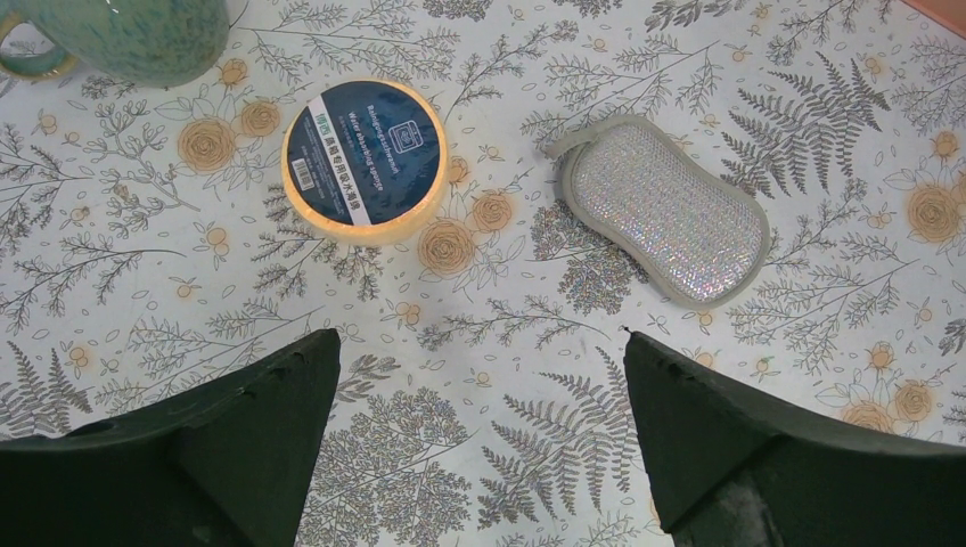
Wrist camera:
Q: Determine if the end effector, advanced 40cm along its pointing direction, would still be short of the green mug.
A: no
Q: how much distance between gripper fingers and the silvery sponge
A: The gap is 23.4cm.
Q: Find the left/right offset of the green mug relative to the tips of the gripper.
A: Just about 20.0cm left.
